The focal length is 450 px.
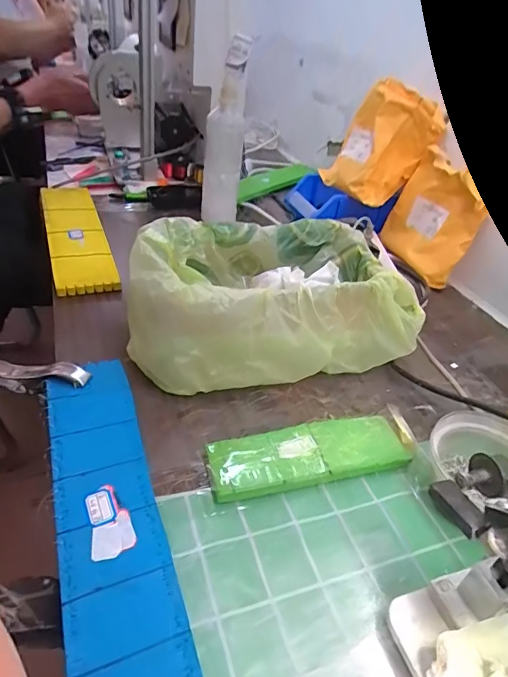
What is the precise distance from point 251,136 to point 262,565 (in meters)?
1.051

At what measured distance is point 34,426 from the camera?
117.7 cm

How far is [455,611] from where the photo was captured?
0.287m

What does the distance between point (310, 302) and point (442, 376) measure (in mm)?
198

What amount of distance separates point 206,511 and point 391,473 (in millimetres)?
167

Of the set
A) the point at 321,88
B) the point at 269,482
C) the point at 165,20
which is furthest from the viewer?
the point at 321,88

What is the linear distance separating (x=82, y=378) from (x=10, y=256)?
52.4 cm

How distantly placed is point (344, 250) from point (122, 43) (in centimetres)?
99.9

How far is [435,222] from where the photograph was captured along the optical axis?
2.280 feet

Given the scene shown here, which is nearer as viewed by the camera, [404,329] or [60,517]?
[60,517]

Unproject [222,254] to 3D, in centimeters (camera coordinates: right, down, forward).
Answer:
(-3.7, -9.7, 52.2)

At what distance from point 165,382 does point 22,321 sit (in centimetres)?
65.7

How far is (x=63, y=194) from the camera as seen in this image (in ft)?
2.638

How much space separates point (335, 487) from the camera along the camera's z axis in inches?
14.89

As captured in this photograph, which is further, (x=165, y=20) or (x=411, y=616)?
(x=165, y=20)

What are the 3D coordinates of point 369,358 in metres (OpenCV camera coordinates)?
(0.125, 0.022, 0.492)

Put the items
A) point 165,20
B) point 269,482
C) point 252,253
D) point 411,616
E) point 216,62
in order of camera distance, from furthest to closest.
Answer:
1. point 165,20
2. point 216,62
3. point 252,253
4. point 269,482
5. point 411,616

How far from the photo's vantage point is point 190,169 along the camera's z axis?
85.7cm

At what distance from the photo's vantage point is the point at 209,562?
1.052ft

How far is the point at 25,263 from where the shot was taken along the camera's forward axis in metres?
0.837

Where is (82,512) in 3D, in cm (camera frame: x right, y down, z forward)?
(-11.9, 12.1, 31.6)

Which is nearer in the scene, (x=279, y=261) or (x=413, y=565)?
(x=413, y=565)

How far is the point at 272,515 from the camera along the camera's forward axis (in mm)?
353
